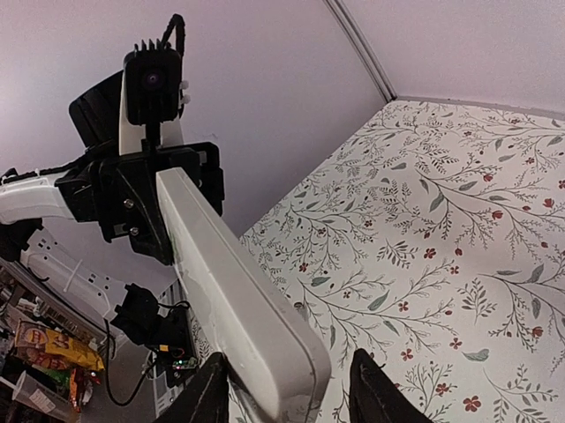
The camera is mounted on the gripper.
Input: depth from camera for the surface at [171, 377]
Tell me briefly.
Output: Its depth is about 45.4 centimeters.
Input: Is the surface at [414, 114] less than 50 centimeters away from where the picture was taken? Answer yes or no.
Output: no
Input: Let me know the depth of the surface at [477, 135]. Tell me briefly.
Output: The surface at [477, 135] sits about 43.7 centimeters away.
Input: Please report the distance between the lens and the surface at [471, 313]. Tell me briefly.
Output: About 26.5 centimeters.
Input: Give me the range from the camera to the surface at [370, 337]. Tell me briefly.
Output: 32.6 centimeters from the camera.
Input: What's the distance from my viewpoint to the surface at [482, 137]? Tell me briefly.
Output: Looks like 42.5 centimeters.
Input: Give the depth of the surface at [529, 156] relative to the camera. Tell me briefly.
Output: Close to 33.6 centimeters.
